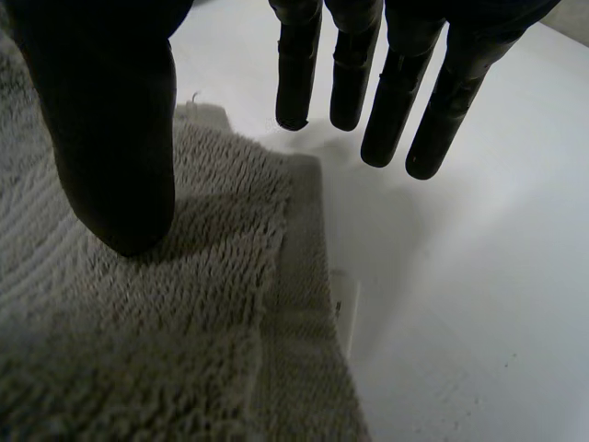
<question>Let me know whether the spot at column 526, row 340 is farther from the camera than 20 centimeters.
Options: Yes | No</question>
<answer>No</answer>
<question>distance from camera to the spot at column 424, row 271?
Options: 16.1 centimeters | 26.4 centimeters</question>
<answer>16.1 centimeters</answer>
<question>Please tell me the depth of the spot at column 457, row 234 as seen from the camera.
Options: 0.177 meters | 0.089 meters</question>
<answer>0.177 meters</answer>
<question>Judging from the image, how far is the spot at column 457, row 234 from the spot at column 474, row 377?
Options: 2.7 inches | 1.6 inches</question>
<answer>2.7 inches</answer>
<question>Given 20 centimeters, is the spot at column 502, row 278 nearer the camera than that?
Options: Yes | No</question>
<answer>Yes</answer>
